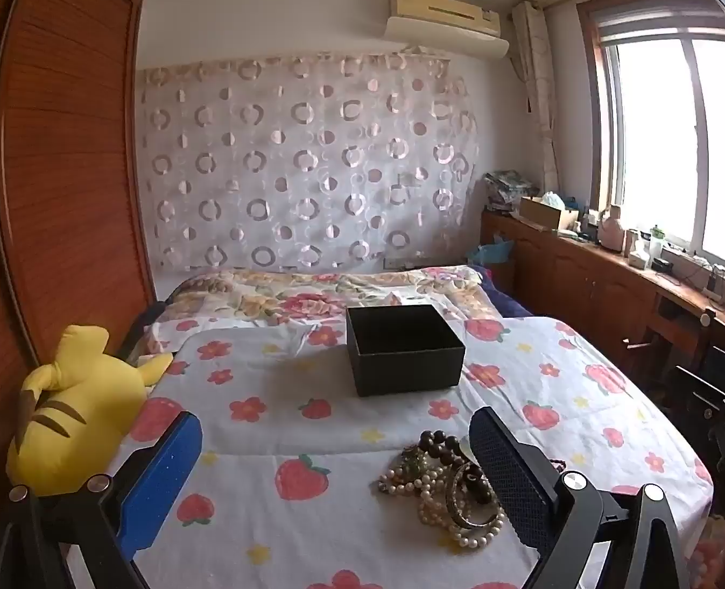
Query: Can you tell how far the spot at [359, 150] is from the camera? Answer in a sentence.
Result: As far as I can tell, the spot at [359, 150] is 6.7 feet from the camera.
Query: Which is more close to camera, the spot at [305, 579] or the spot at [227, 490]? Answer in a sentence.
Result: When the spot at [305, 579] and the spot at [227, 490] are compared by distance to the camera, the closer is the spot at [305, 579].
Query: How far does the spot at [226, 63] lie from the point of view of this shot? Answer in a sentence.
Result: The camera sees the spot at [226, 63] at a depth of 5.3 feet.
